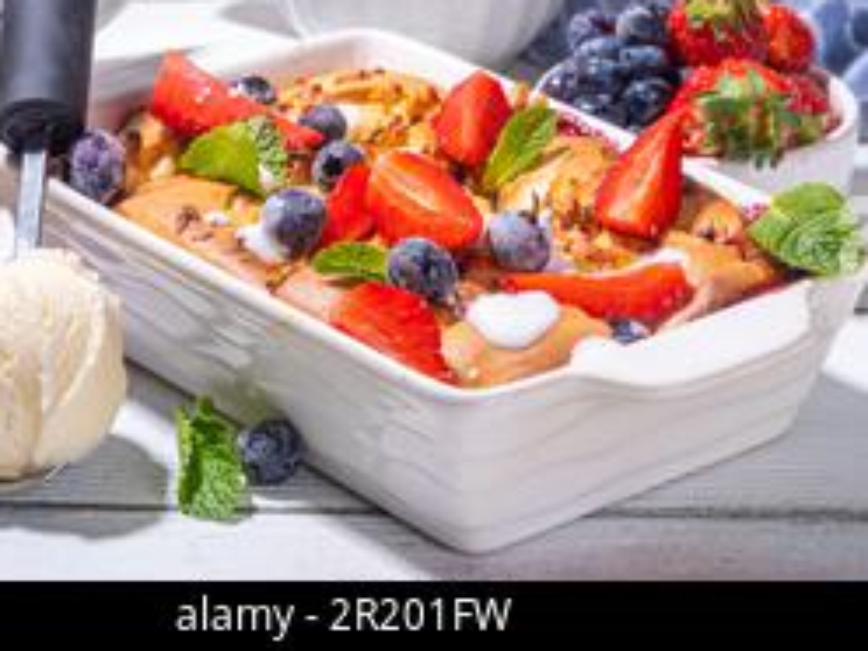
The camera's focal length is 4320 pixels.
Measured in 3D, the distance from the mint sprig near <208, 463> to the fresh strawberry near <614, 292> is 10.4 cm.
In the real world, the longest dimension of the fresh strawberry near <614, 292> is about 4.5 cm.
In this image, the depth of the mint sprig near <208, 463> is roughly 101.8 cm.
